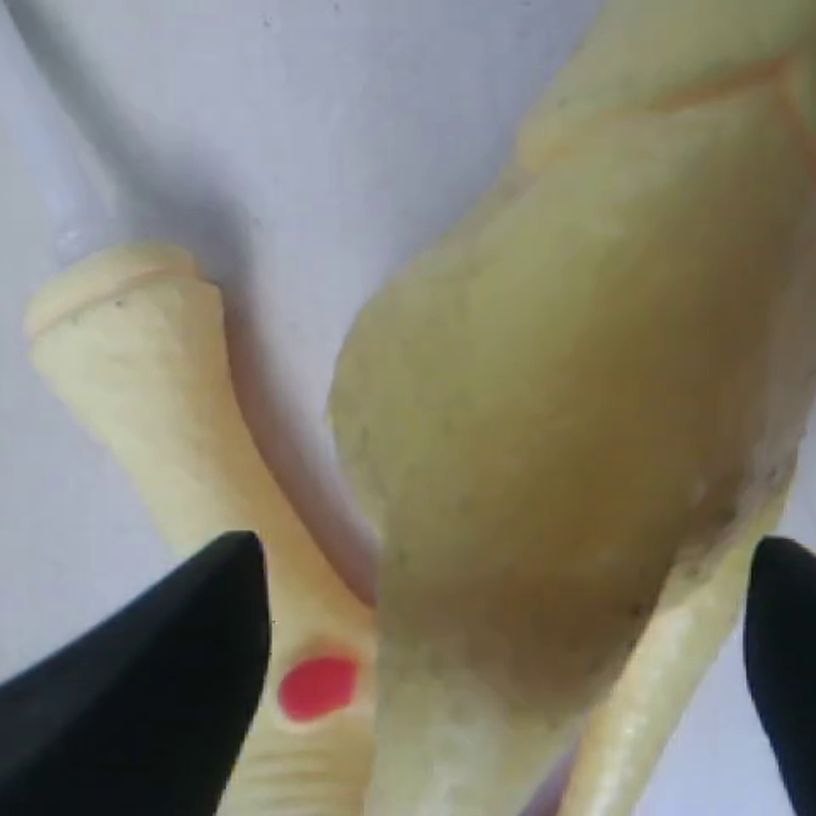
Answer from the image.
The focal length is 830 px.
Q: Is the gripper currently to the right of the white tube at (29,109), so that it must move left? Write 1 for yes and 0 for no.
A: 1
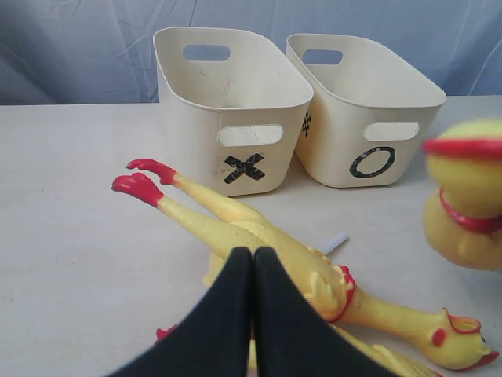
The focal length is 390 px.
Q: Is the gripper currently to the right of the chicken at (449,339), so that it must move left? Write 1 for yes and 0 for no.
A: 0
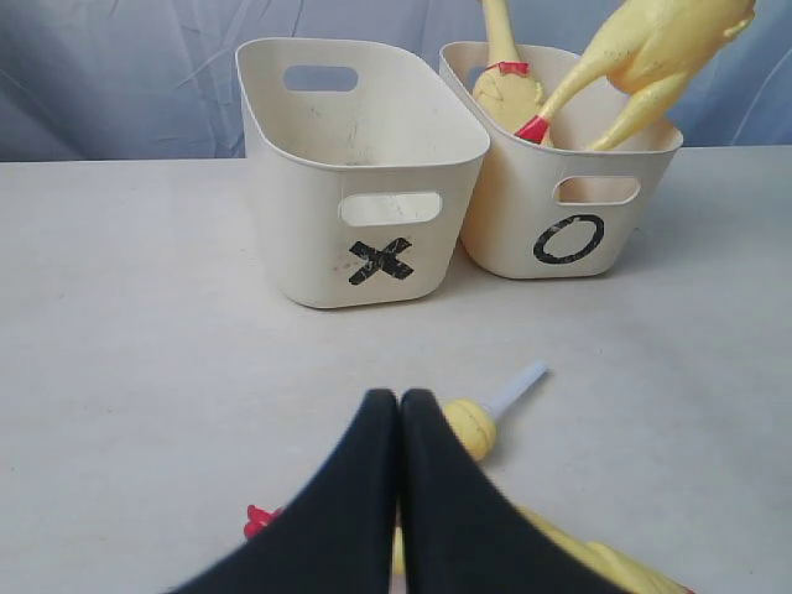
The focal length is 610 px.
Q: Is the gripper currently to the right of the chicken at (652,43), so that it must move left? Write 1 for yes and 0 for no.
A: 0
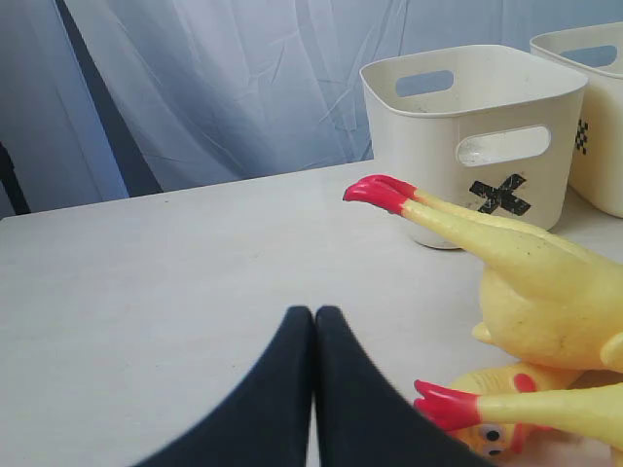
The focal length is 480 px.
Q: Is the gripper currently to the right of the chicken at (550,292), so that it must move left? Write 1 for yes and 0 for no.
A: 0
